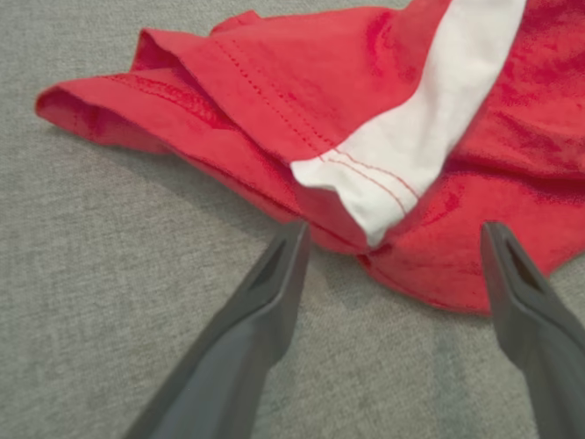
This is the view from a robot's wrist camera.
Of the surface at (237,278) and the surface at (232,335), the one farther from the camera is the surface at (237,278).
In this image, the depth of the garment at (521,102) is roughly 13.6 cm.
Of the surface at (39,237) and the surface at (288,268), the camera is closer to the surface at (288,268).
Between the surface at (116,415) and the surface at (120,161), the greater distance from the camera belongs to the surface at (120,161).
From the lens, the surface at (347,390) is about 11.5 cm away.
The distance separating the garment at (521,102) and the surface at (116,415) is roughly 14.9 cm.
